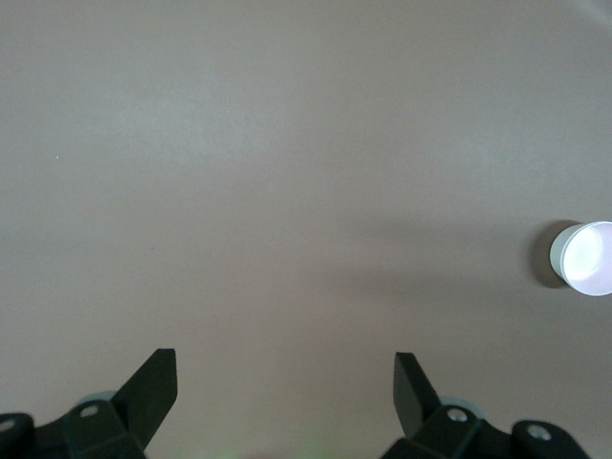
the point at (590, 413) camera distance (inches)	26
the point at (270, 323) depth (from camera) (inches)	25
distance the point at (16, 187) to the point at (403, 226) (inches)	25
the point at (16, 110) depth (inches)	23
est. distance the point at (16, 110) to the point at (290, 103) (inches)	17
